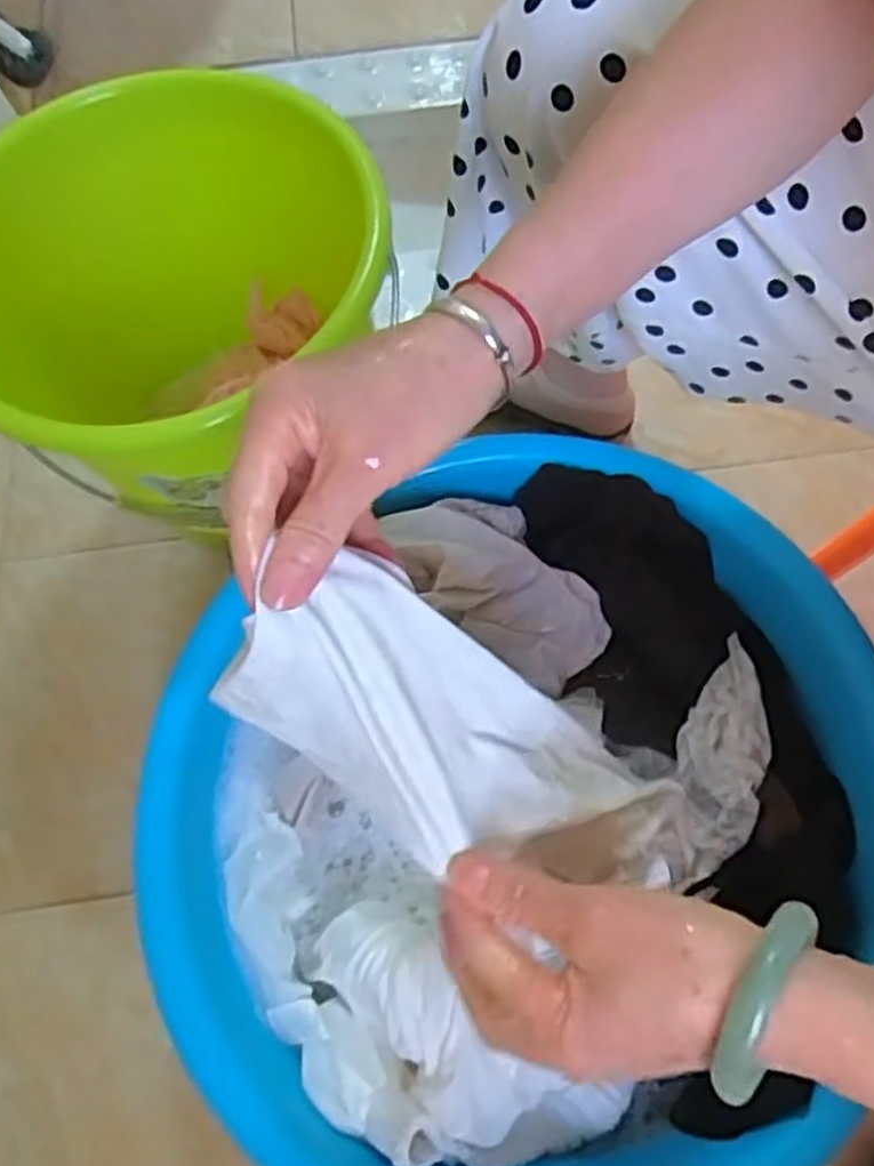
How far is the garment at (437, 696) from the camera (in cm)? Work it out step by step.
Edge pixels: (261, 605), (596, 880)
Real size ≈ 18.6 cm
Apparent size = √((596 - 261)² + (880 - 605)²) = 433 px
Focal length ≈ 860 px
Depth = focal length × real size / apparent size = 860 × 18.6 / 433 = 36.9 cm
